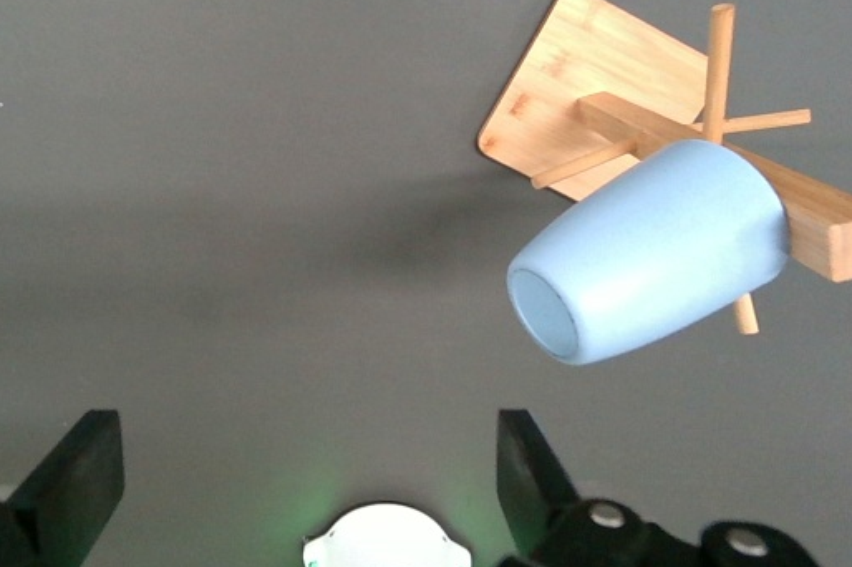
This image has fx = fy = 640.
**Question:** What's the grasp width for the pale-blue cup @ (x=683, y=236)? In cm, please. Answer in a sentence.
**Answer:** A grasp on the pale-blue cup @ (x=683, y=236) requires a jaw opening of about 6.8 cm.

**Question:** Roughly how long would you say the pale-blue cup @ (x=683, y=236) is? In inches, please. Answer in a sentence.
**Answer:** The span of the pale-blue cup @ (x=683, y=236) along its longest direction is 4.7 in.

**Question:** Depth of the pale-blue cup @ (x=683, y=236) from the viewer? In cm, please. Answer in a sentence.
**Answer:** Relative to the camera, the pale-blue cup @ (x=683, y=236) sits at a depth of 26.2 cm.

